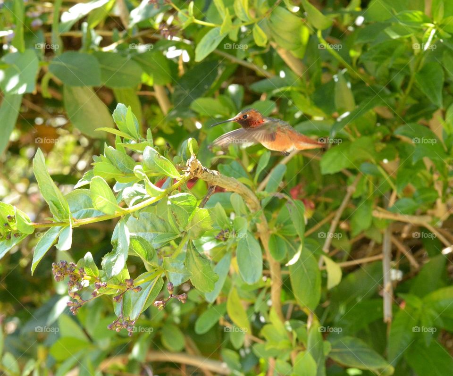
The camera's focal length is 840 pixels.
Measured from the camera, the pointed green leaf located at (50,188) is 0.523 m away.
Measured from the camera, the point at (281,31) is 0.732 m away.
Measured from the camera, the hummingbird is 0.664 m away.
